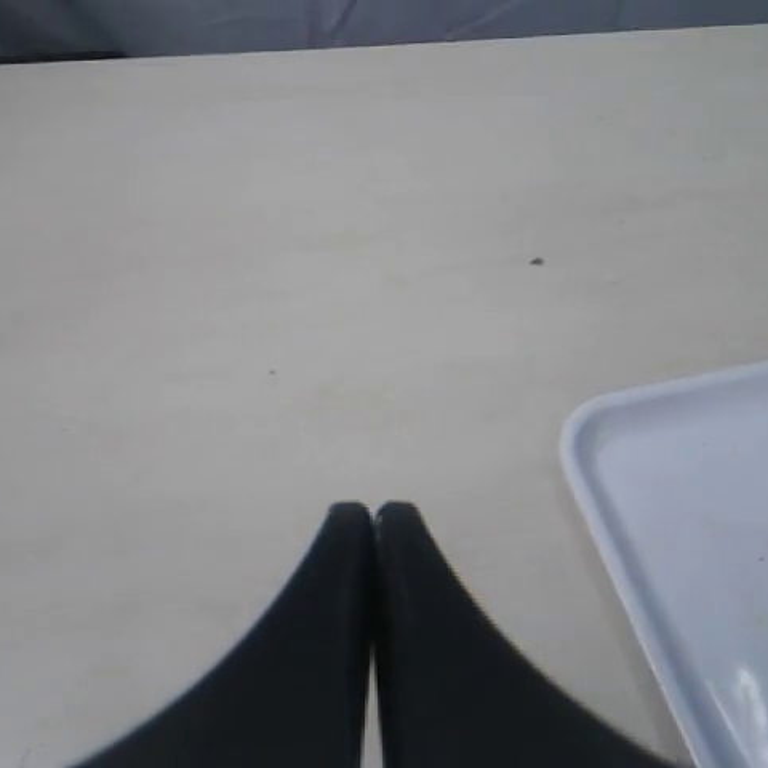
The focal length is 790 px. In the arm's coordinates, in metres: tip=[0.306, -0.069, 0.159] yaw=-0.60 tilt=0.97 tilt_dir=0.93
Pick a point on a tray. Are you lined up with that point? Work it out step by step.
Tray: at (727, 488)
Where the gripper would land, going straight down: (340, 749)
Offset right in the picture ≈ 0.159 m
Offset up in the picture ≈ 0.099 m
Picture right, in the arm's axes = (cos(yaw), sin(yaw)) = (cos(-0.60), sin(-0.60)) = (0.825, -0.565)
Picture up, in the arm's axes = (-sin(yaw), cos(yaw)) = (0.565, 0.825)
Move = offset right × picture right + offset up × picture up = 0.159 × (0.825, -0.565) + 0.099 × (0.565, 0.825) = (0.187, -0.008) m
New position = tip + move = (0.306, -0.069) + (0.187, -0.008) = (0.493, -0.077) m
Length of the move = √(0.187² + (-0.008)²) = 0.187 m
Lined up (within 0.02 m)? 0.187 ≥ 0.02, so no
